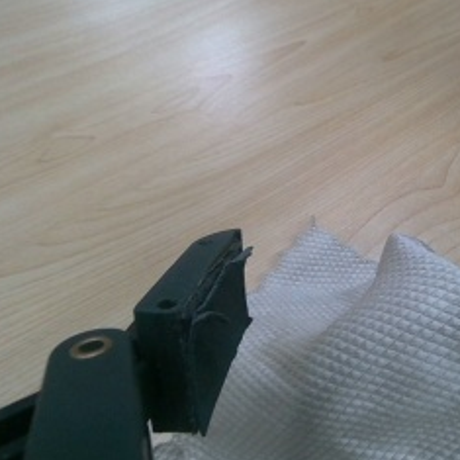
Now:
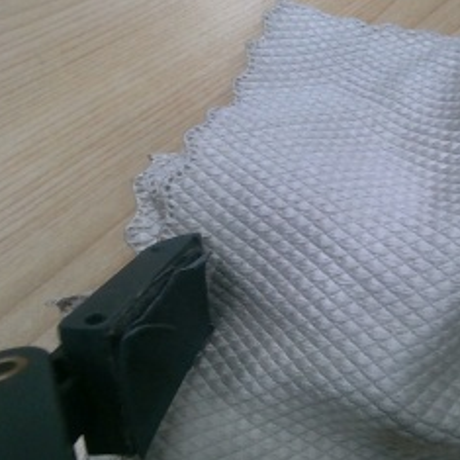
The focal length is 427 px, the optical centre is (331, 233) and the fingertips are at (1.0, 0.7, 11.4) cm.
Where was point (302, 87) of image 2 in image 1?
[303, 286]
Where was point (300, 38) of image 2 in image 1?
[315, 254]
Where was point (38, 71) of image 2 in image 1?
[130, 271]
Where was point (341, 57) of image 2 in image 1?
[334, 273]
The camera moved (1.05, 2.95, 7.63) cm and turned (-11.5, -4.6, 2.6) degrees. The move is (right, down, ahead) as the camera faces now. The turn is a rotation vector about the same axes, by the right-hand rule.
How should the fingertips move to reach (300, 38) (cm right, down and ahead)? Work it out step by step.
In image 1: (315, 254)
Lens distortion: small
Corrected for the turn = (315, 254) rotated by (11.5, 4.6, -2.6) degrees = (348, 168)
Shift in y = 168 - 38 = 130 px
Pixels from centre = 168 - 233 = -65 px
Depth = (focal length * move down - pixels from centre * move ahead) / shift = (427 * 2.95 - (-65) * 7.63) / 130 = (1259.65 - (-495.95)) / 130 = 1755.6 / 130 = 13.5 cm
Right of the camera = (x - centre x) * depth / focal length = (300 - 331) * 13.5 / 427 = -1.0 cm
Down from the camera = (y - centre y) * depth / focal length = (38 - 233) * 13.5 / 427 = -6.2 cm
From the fingertips = (right, down, depth) - fingertips = (-1.0, -6.2, 13.5) - (1.0, 0.7, 11.4) = (-2.0, -6.9, 2.1) cm
Would the fingertips close on that exact spot? no
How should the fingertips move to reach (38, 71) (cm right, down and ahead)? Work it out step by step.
In image 1: (130, 271)
Lens distortion: small
Corrected for the turn = (130, 271) rotated by (11.5, 4.6, -2.6) degrees = (170, 193)
Shift in x = 170 - 38 = 132 px
Pixels from centre = 170 - 331 = -161 px
Depth = (focal length * move right - pixels from centre * move ahead) / shift = (427 * 1.05 - (-161) * 7.63) / 132 = (448.35 - (-1228.43)) / 132 = 1676.78 / 132 = 12.7 cm
Right of the camera = (x - centre x) * depth / focal length = (38 - 331) * 12.7 / 427 = -8.7 cm
Down from the camera = (y - centre y) * depth / focal length = (71 - 233) * 12.7 / 427 = -4.8 cm
From the fingertips = (right, down, depth) - fingertips = (-8.7, -4.8, 12.7) - (1.0, 0.7, 11.4) = (-9.7, -5.5, 1.3) cm
Would the fingertips close on that exact spot? no
